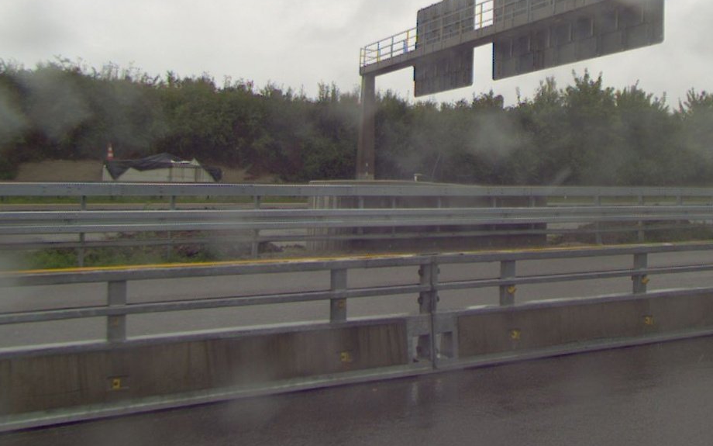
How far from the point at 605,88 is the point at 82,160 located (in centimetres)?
3320

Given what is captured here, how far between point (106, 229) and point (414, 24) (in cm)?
2860

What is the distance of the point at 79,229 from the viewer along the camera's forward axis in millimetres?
11775

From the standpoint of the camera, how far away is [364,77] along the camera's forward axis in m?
40.8

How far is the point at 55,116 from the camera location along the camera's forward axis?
36589 millimetres

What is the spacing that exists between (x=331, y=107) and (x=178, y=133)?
28.4 feet

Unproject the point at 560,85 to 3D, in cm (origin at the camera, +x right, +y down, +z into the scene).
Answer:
(1423, -916, 5195)

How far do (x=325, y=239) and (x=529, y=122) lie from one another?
39942mm

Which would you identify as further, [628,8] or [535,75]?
[535,75]

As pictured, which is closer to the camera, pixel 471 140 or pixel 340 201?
pixel 340 201

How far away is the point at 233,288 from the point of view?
8557 mm

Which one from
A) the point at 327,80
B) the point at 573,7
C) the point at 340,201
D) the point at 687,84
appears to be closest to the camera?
the point at 340,201

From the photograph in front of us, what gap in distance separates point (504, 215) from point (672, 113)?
1770 inches

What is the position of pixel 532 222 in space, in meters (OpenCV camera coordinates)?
(3.67, -0.03, 15.73)

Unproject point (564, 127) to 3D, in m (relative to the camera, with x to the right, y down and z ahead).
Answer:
(13.19, -5.78, 47.42)

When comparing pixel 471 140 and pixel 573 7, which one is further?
pixel 471 140

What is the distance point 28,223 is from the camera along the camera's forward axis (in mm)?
11239

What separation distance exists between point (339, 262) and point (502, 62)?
22853 mm

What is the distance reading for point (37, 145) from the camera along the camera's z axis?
1426 inches

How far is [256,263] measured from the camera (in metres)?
10.8

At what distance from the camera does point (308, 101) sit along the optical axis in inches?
1692

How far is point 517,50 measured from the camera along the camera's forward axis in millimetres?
30767

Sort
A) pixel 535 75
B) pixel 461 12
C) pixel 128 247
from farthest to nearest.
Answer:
pixel 535 75 > pixel 461 12 > pixel 128 247
